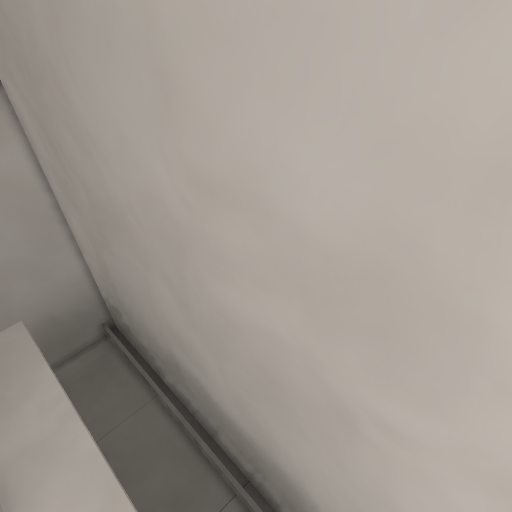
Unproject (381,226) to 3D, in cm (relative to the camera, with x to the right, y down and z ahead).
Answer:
(13.0, -3.1, 38.9)

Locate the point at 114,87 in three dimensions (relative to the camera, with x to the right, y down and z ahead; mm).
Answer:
(-260, -310, 690)

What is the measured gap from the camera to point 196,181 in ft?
2.080

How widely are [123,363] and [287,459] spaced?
1.273 m

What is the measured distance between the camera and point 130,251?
116.3cm

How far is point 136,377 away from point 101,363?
234 mm

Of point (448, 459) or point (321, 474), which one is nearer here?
point (448, 459)

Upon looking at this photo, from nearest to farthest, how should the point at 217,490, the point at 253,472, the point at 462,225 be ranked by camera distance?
1. the point at 462,225
2. the point at 253,472
3. the point at 217,490

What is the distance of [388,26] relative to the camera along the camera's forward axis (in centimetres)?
28.9

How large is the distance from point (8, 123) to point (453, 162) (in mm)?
1602

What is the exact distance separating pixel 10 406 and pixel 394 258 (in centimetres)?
108.4

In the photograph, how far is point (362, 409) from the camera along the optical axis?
596mm

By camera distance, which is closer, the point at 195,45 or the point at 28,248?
the point at 195,45

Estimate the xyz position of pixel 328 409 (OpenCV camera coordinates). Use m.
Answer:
(0.132, 0.280, 0.685)

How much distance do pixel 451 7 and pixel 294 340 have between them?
1.680ft

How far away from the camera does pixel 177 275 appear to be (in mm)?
944

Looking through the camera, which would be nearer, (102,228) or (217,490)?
(102,228)

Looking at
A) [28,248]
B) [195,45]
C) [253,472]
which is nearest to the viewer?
[195,45]

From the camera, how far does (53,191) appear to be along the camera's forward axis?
63.45 inches

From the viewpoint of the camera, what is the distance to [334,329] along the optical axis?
54.5 centimetres

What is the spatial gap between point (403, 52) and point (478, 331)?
0.263 meters

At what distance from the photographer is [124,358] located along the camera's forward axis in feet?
6.667

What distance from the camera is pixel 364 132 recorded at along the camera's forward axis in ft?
1.147
